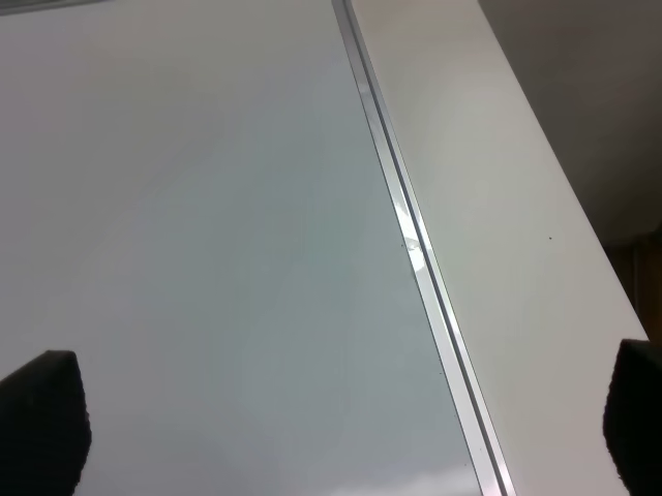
What's the as-the-crow-flies distance from the surface at (257, 436) to the white table strip at (517, 207)?
(A) 16.4 cm
(B) 57.5 cm
(C) 37.9 cm
(D) 24.9 cm
D
What's nearer the camera in this picture, the surface at (72, 428) or the white table strip at (517, 207)?
(A) the white table strip at (517, 207)
(B) the surface at (72, 428)
B
Distance of the surface at (257, 436) from the lens?
(A) 35.6 cm
(B) 17.3 cm
A
